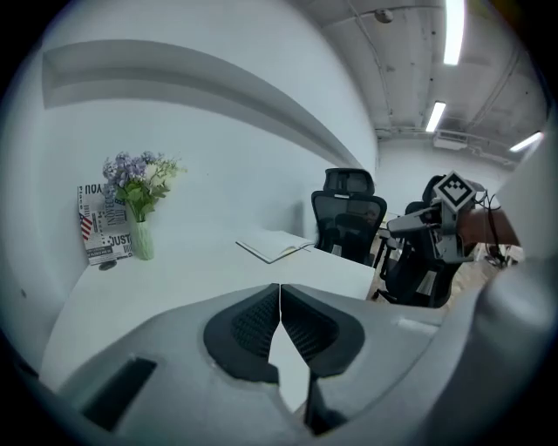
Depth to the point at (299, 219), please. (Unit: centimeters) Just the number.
105

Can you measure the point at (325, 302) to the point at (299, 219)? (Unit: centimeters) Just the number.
98

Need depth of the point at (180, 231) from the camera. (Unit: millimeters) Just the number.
463

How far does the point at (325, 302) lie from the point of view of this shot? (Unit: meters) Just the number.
0.07

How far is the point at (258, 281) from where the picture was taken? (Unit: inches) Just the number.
12

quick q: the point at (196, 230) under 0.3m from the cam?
No

